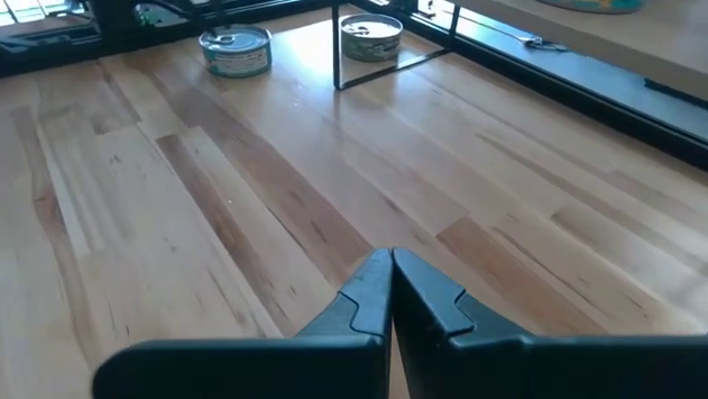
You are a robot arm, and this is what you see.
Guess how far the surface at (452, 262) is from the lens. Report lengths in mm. 265 mm
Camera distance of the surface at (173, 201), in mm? 300 mm
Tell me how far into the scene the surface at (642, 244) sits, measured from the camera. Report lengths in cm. 28.3 cm
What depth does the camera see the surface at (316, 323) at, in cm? 6.3 cm
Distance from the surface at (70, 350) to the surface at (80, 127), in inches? 9.8 in
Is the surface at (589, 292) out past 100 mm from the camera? yes
